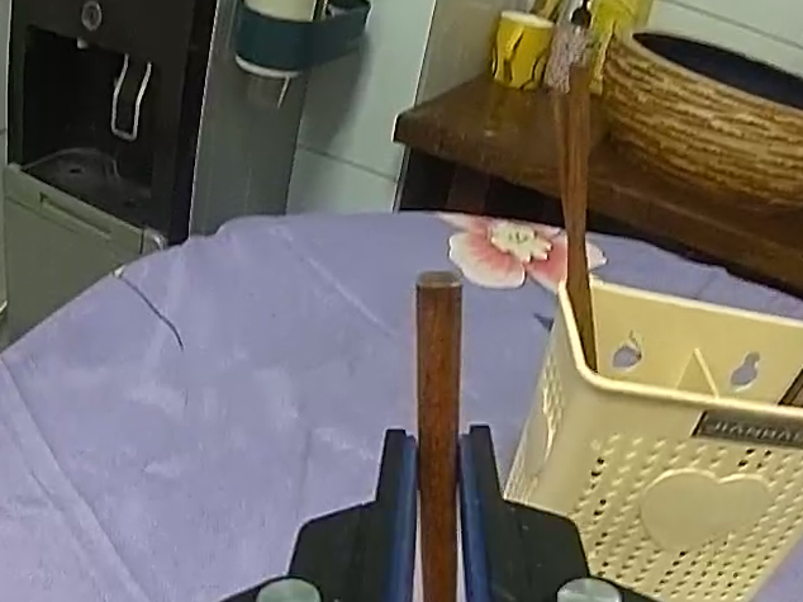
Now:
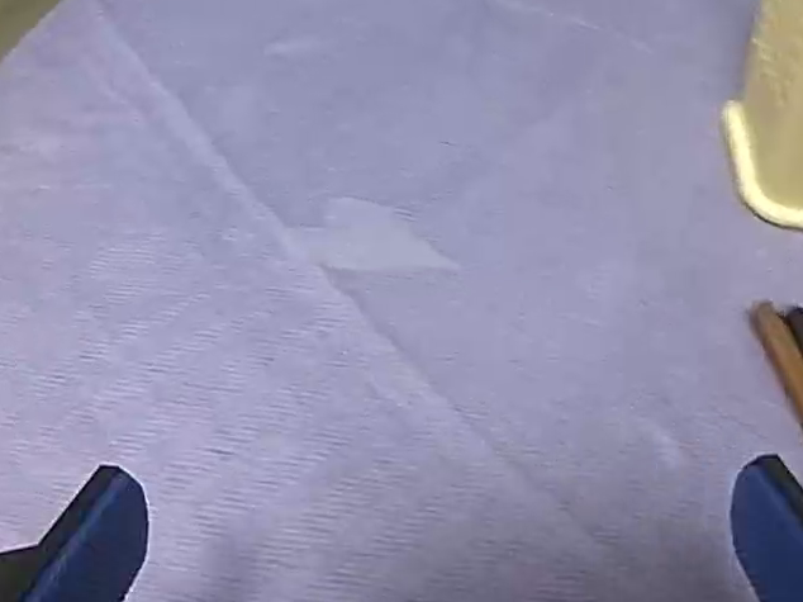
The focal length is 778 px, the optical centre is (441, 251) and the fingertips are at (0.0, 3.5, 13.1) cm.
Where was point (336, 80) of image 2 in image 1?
[200, 502]
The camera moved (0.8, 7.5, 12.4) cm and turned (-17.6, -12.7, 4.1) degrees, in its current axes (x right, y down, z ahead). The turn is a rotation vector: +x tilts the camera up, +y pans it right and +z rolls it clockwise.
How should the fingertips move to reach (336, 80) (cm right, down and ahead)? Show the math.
Match in image 1: (200, 502)
Lens distortion: too large to triangulate
Depth ≈ 27.4 cm
Right of the camera = (x - centre x) × depth / focal length = (336 - 441) × 27.4 / 778 = -3.7 cm
Down from the camera = (y - centre y) × depth / focal length = (80 - 251) × 27.4 / 778 = -6.0 cm
Offset = (right, down, depth) - fingertips = (-3.7, -6.0, 27.4) - (0.0, 3.5, 13.1) = (-3.7, -9.5, 14.3) cm
Between the fingers? no
